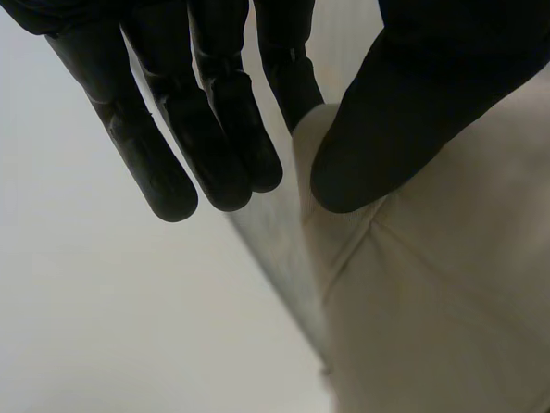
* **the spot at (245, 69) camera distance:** 0.579 meters
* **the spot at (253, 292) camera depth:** 0.586 meters
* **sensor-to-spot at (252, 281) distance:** 0.592 meters
